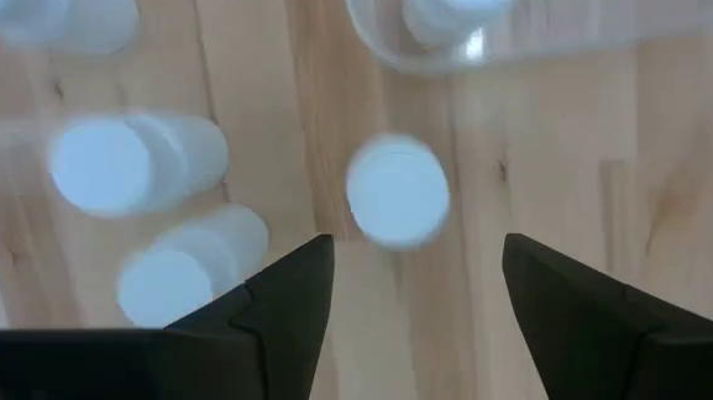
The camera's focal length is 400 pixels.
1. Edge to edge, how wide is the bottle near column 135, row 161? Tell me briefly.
About 1.4 inches across.
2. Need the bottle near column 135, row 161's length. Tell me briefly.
Approximately 2.9 inches.
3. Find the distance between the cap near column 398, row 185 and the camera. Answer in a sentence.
I'd say 5.6 inches.
